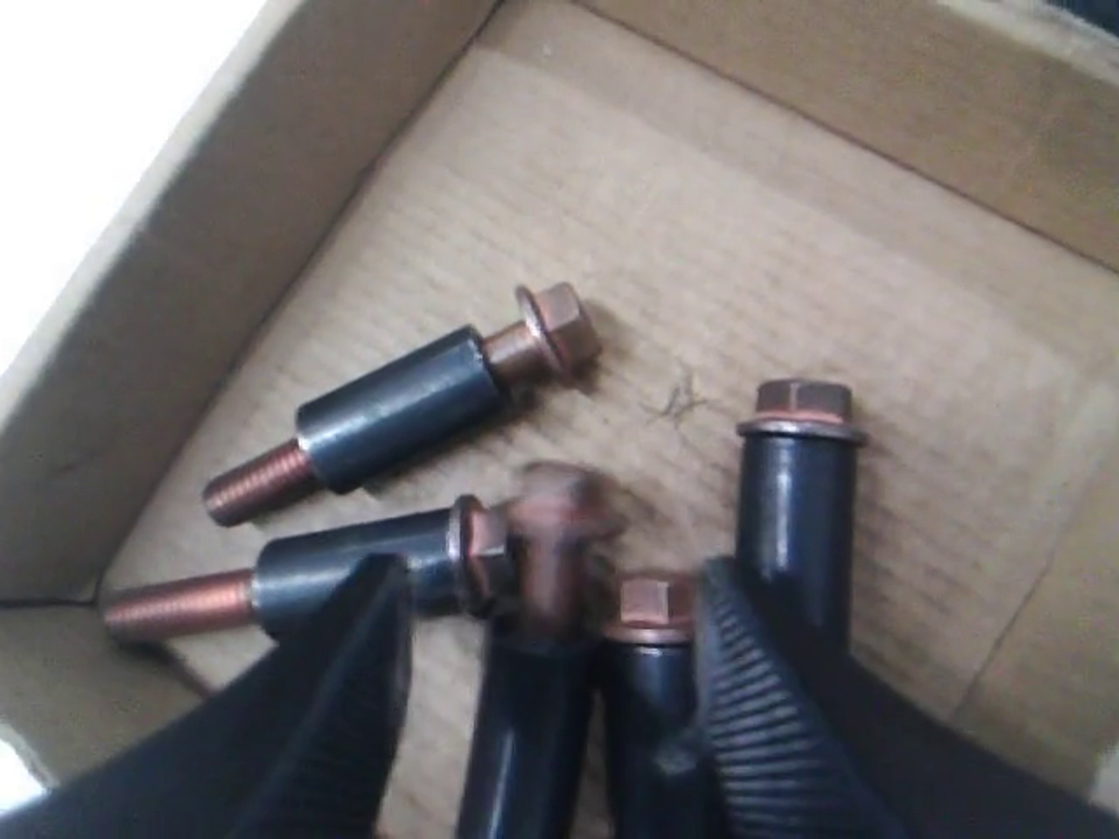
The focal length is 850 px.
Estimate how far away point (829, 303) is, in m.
0.151
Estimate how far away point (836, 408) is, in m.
0.133
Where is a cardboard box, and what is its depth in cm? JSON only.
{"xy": [861, 193], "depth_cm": 15.3}
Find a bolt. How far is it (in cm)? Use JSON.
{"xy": [654, 612], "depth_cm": 13.1}
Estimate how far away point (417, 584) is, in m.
0.104
